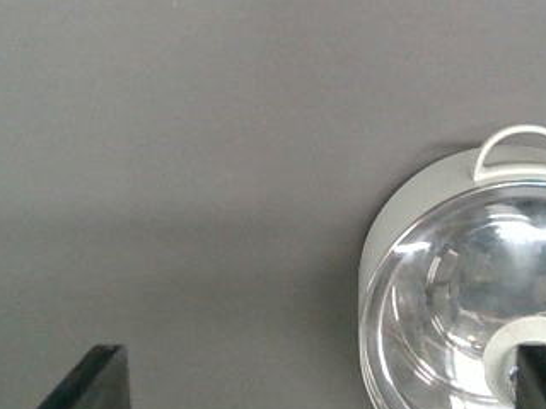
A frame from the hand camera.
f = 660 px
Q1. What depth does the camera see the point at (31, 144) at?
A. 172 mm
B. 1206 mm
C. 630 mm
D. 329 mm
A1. C

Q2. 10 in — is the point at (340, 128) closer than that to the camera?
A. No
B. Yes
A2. A

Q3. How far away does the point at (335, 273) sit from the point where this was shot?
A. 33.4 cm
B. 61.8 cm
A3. B

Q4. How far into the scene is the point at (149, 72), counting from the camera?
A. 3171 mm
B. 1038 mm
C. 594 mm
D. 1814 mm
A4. C

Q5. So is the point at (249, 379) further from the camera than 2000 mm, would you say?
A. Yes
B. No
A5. B

